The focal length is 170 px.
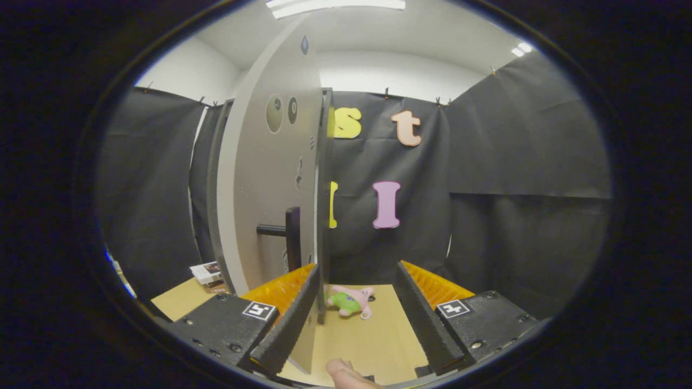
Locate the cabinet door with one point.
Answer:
(270,178)

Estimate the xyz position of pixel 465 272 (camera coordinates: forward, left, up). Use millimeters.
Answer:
(697, -616, -473)

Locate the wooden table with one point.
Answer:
(378, 335)

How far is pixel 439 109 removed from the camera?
0.866m

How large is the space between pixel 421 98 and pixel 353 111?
529mm

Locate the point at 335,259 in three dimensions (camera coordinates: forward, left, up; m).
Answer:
(0.979, 0.090, -0.435)

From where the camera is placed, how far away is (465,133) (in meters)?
0.714

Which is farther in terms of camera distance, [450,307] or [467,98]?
[467,98]

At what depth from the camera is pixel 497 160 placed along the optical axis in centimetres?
51.2

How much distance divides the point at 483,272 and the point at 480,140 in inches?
28.19

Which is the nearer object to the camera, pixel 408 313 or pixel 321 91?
pixel 408 313

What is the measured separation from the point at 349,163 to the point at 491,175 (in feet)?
2.402

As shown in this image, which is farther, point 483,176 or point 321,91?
point 483,176

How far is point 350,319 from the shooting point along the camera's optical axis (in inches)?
21.17

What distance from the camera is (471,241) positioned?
710 millimetres

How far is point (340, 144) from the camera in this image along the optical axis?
939mm

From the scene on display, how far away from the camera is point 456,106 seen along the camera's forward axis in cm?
73.9

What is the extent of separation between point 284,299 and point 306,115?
0.372m

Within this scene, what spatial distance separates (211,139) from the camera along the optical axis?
2.803 ft
